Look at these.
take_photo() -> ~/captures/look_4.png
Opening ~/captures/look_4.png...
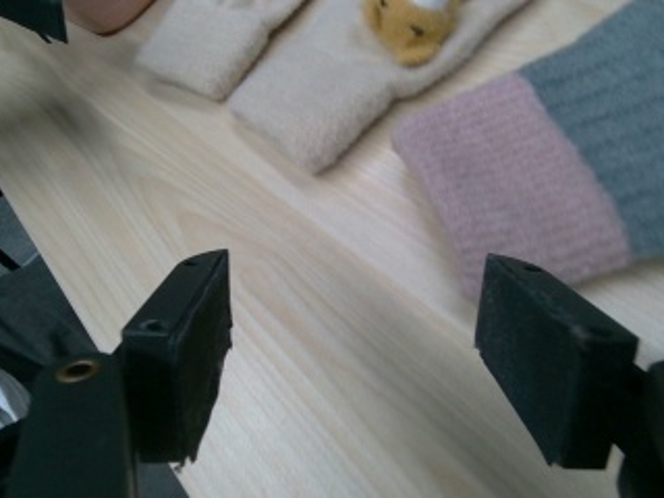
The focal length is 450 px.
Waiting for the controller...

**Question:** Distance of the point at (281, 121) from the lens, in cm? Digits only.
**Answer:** 21.6

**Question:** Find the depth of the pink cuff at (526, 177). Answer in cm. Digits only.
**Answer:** 15.4

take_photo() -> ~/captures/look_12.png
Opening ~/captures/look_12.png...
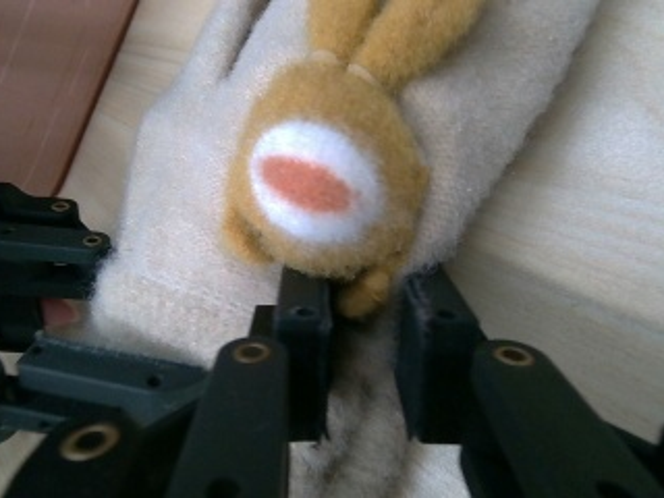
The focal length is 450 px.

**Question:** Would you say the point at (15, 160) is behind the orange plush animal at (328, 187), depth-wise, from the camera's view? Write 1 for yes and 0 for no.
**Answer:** 1

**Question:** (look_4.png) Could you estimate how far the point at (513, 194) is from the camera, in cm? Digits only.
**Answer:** 15.2

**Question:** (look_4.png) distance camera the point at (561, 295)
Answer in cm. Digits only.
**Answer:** 8.1

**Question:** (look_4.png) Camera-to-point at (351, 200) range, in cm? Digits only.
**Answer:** 19.2

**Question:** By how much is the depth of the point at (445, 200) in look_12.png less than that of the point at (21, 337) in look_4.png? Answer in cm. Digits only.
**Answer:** 26.7

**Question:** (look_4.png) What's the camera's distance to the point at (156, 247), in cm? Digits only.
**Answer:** 21.5

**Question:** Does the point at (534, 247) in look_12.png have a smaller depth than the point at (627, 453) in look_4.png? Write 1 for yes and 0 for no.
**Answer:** 0

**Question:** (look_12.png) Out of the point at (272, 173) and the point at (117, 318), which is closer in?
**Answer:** point at (272, 173)

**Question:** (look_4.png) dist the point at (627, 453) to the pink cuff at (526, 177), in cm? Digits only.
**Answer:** 10.5

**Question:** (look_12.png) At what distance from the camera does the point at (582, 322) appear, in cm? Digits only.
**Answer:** 9.2

